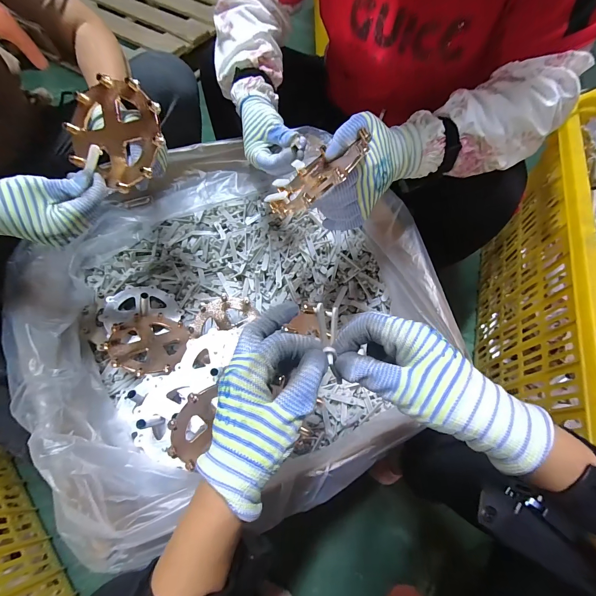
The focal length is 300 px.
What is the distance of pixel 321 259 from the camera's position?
0.570m

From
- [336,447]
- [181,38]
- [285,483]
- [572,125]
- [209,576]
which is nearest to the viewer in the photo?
[209,576]

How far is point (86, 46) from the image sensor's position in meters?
0.496

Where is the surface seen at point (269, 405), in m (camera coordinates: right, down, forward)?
(-0.020, 0.075, 0.209)

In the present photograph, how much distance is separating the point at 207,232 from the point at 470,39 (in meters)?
0.541

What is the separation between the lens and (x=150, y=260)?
0.642m

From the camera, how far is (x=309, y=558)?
573 mm

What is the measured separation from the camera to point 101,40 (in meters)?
0.497

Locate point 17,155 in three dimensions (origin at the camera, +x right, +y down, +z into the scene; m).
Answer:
(-0.597, -0.305, 0.638)

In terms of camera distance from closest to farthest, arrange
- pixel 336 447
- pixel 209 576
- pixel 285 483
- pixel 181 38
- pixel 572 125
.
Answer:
pixel 209 576 → pixel 285 483 → pixel 336 447 → pixel 572 125 → pixel 181 38

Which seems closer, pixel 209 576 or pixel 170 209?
pixel 209 576

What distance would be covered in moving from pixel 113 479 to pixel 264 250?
429 millimetres

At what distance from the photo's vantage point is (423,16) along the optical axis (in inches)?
16.72

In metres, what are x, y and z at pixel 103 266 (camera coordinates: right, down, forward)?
(-0.393, -0.064, 0.604)

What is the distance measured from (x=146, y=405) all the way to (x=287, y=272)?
0.324 metres

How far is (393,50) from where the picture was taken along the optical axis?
451 mm

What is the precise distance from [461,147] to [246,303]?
39.1 cm

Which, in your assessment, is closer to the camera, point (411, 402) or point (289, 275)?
point (411, 402)

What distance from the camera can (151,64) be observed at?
0.532 metres

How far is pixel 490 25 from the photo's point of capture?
0.394 metres

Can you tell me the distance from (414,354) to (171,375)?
1.314ft

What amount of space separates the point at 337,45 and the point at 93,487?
71.5 centimetres
